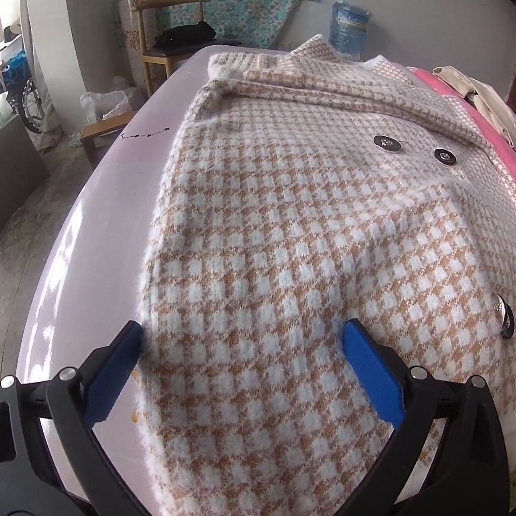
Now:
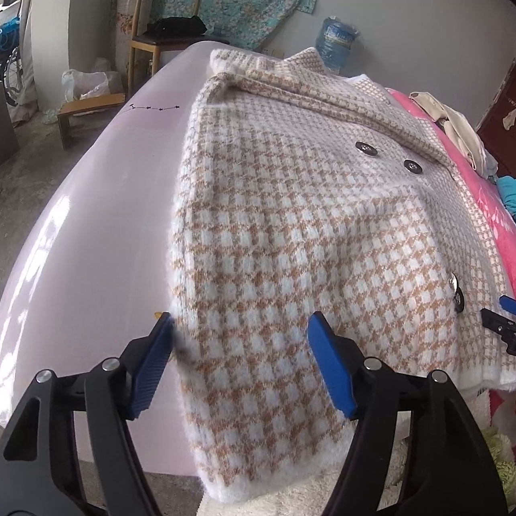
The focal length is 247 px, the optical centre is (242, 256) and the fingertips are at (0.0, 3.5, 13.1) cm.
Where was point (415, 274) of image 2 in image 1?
[450, 306]
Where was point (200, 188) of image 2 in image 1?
[169, 235]
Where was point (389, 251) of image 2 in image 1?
[417, 279]
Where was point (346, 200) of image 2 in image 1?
[357, 220]
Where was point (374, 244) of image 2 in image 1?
[396, 272]
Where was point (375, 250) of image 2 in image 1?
[396, 280]
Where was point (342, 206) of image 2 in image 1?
[351, 229]
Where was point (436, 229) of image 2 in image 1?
[476, 235]
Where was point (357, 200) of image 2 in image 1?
[370, 218]
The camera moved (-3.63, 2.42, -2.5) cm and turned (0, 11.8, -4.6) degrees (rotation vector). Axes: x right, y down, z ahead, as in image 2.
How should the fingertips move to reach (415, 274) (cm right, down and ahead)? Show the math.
Match in image 1: (450, 306)
Lens distortion: too large to triangulate
Estimated depth ≈ 13.9 cm
Right of the camera ≈ 11.8 cm
Down from the camera ≈ 1.2 cm
Offset = (right, down, depth) − fingertips = (11.8, 1.2, 13.9) − (0.0, 3.5, 13.1) = (11.8, -2.3, 0.8) cm
Between the fingers? no
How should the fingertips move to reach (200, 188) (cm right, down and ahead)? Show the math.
Match in image 1: (169, 235)
Lens distortion: small
With the camera's turn undone = (169, 235) rotated by (0, -11.8, 4.6) degrees = (111, 225)
Parallax in x = 111 − 200 = -89 px
Pixels from centre = 111 − 242 = -131 px
Depth = (focal length × move right − pixels from centre × move ahead) / parallax = (247 × (-3.63) − (-131) × (-2.5)) / (-89) = (-896.61 − 327.5) / (-89) = -1224.11 / (-89) = 13.8 cm
Right of the camera = (x − centre x) × depth / focal length = (200 − 242) × 13.8 / 247 = -2.3 cm
Down from the camera = (y − centre y) × depth / focal length = (188 − 256) × 13.8 / 247 = -3.8 cm
Offset = (right, down, depth) − fingertips = (-2.3, -3.8, 13.8) − (0.0, 3.5, 13.1) = (-2.3, -7.3, 0.7) cm
Between the fingers? no
